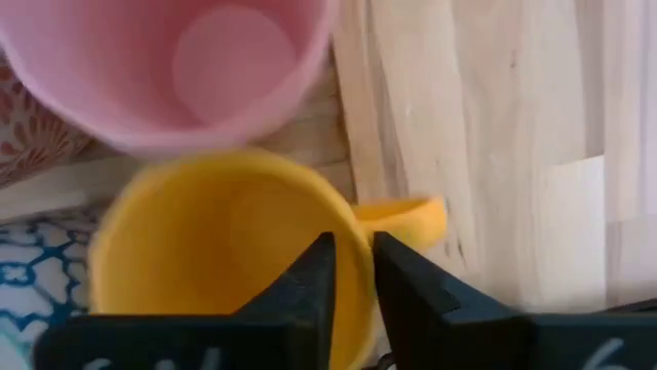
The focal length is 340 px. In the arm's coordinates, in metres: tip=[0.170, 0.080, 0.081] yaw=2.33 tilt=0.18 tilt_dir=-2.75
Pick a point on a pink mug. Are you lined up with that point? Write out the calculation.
Pink mug: at (179, 76)
Where the gripper would land: (333, 187)
Offset right in the image: about -0.084 m
Offset up in the image: about 0.064 m
Image right, in the arm's axes = (cos(yaw), sin(yaw)) = (cos(2.33), sin(2.33)) = (-0.688, 0.725)
Image up, in the arm's axes = (-sin(yaw), cos(yaw)) = (-0.725, -0.688)
Move = offset right * image right + offset up * image up = -0.084 * (-0.688, 0.725) + 0.064 * (-0.725, -0.688) = (0.011, -0.105) m
New position = tip + move = (0.170, 0.080) + (0.011, -0.105) = (0.181, -0.025) m
Length of the move = sqrt(0.011^2 + (-0.105)^2) = 0.106 m
Lined up (within 0.02 m)? 0.106 >= 0.02, so no
